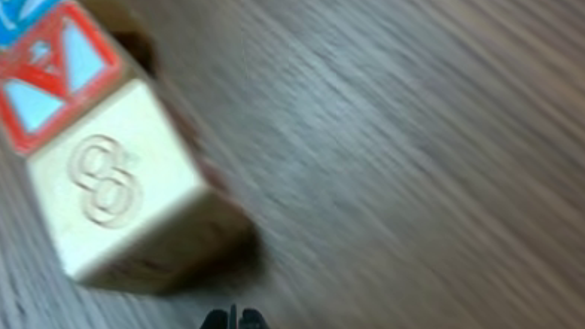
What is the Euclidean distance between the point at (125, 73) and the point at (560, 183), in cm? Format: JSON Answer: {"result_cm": 8.7}
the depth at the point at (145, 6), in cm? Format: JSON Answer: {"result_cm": 14.0}
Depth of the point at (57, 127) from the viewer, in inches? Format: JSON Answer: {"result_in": 3.7}
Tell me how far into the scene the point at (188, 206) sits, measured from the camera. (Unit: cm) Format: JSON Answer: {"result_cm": 8.3}
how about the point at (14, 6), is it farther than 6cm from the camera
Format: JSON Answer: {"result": true}
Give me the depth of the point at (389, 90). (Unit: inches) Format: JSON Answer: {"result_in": 4.4}
